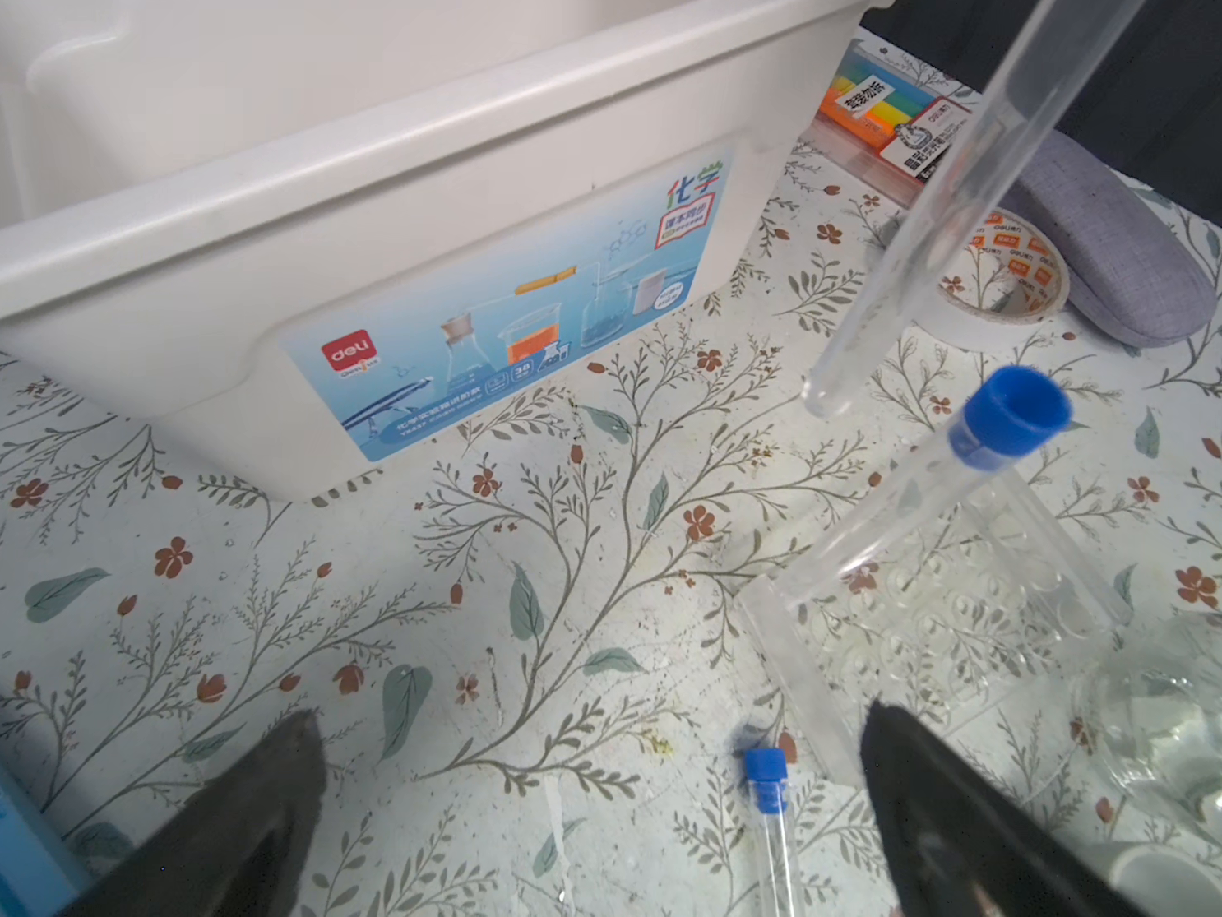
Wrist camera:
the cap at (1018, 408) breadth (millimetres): 19
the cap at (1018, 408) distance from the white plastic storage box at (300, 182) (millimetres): 158
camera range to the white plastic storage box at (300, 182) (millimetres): 122
